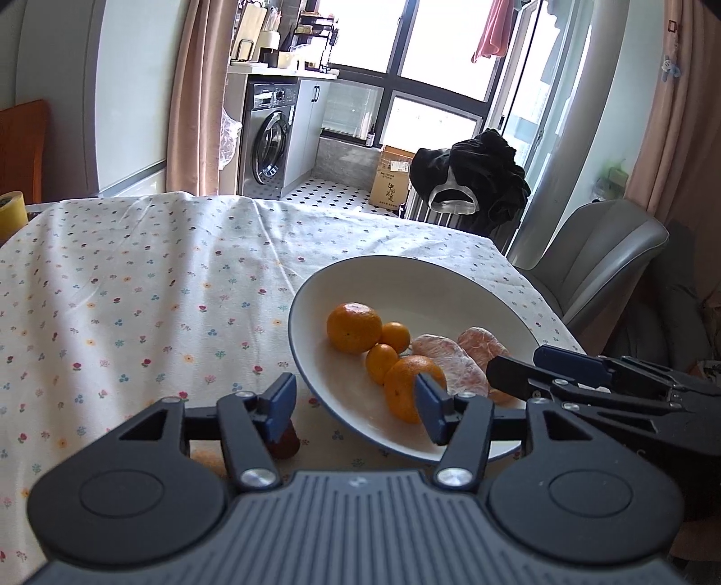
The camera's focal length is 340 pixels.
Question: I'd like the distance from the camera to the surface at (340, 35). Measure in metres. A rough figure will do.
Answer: 2.1 metres

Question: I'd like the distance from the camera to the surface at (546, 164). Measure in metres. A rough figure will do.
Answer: 1.0 metres

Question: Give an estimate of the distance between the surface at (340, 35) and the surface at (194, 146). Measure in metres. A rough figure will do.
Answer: 2.0 metres

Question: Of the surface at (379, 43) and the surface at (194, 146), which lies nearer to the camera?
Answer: The surface at (194, 146)

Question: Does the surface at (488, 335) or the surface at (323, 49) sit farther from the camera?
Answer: The surface at (323, 49)

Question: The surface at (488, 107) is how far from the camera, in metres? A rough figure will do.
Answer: 2.2 metres

